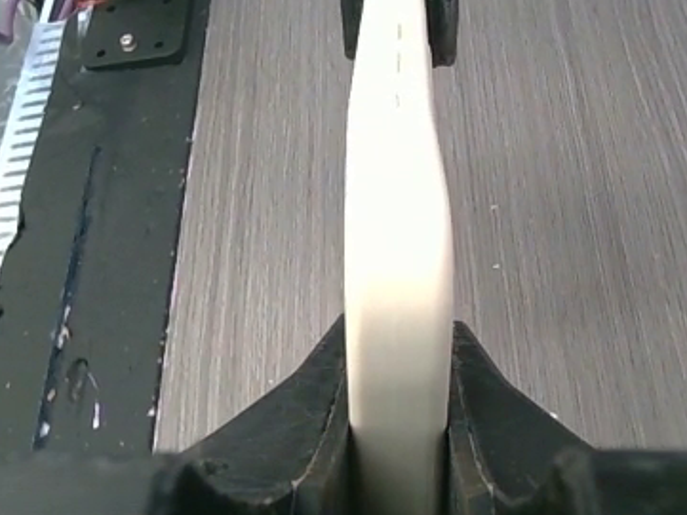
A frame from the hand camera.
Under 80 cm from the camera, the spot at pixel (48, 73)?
yes
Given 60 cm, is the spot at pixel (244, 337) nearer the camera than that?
yes
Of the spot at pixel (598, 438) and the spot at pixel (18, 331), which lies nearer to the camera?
the spot at pixel (598, 438)
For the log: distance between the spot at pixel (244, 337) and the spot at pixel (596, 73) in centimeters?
24.1 cm
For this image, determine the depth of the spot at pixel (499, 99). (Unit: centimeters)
41.5 cm
